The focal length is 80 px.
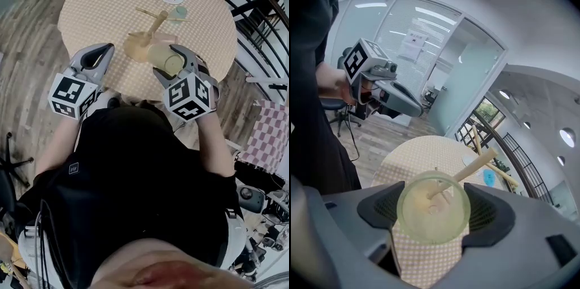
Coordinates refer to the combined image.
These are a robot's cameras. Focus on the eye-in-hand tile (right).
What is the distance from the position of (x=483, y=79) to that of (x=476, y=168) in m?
1.783

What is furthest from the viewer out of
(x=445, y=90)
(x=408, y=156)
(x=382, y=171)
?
(x=445, y=90)

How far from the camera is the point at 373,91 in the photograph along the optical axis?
0.402 feet

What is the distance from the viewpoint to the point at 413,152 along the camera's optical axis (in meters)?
0.481

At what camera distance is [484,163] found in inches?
5.83

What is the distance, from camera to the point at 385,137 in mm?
1364

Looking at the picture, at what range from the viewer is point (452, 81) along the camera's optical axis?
1.680 meters

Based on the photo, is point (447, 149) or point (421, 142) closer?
point (421, 142)

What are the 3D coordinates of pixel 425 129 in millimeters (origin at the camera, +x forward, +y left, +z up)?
(2110, 249, 391)

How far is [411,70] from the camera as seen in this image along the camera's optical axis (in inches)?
43.05

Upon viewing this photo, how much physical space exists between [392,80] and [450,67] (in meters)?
4.658

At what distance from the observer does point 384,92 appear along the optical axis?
0.124 metres

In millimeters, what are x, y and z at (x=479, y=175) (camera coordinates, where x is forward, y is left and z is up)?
(598, -342, -243)

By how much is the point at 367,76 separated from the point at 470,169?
0.864 ft

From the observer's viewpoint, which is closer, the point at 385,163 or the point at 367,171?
the point at 385,163

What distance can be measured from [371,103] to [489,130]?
1.424 m

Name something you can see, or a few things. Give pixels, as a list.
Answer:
- cup (433, 217)

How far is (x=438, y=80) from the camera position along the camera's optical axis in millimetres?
3588
